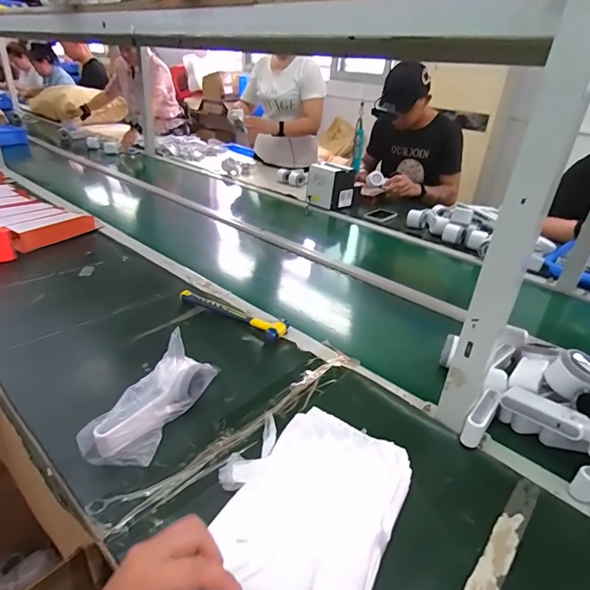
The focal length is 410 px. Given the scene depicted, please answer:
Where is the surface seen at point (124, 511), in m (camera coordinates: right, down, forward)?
(-0.188, 0.238, 0.447)

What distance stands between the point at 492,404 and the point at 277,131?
5.642 ft

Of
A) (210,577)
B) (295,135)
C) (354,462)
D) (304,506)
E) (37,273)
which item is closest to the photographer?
(210,577)

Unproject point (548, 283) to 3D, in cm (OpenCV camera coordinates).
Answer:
(66.2, -3.0, 106.4)

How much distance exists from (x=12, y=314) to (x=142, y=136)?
5.589 feet

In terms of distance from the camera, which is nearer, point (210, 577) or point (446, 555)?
point (210, 577)

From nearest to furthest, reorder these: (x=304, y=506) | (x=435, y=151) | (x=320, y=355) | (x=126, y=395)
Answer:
(x=304, y=506) < (x=126, y=395) < (x=320, y=355) < (x=435, y=151)

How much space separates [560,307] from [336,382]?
75.6 cm

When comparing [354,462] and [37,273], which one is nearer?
[354,462]

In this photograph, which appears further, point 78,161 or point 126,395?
point 78,161

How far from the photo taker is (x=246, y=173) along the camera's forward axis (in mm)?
1927

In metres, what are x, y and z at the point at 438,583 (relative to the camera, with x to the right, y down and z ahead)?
(0.143, 0.288, 0.406)

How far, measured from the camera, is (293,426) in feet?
1.692

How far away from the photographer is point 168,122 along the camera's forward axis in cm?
253.7

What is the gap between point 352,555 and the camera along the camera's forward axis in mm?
388

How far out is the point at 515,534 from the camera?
454mm

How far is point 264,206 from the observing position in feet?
7.073

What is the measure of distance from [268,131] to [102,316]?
1.468 meters

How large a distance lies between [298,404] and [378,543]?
22.4 cm

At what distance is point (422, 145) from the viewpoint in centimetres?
175.2

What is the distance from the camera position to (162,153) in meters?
2.066

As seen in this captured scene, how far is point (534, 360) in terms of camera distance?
0.668m

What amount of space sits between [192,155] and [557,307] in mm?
1733
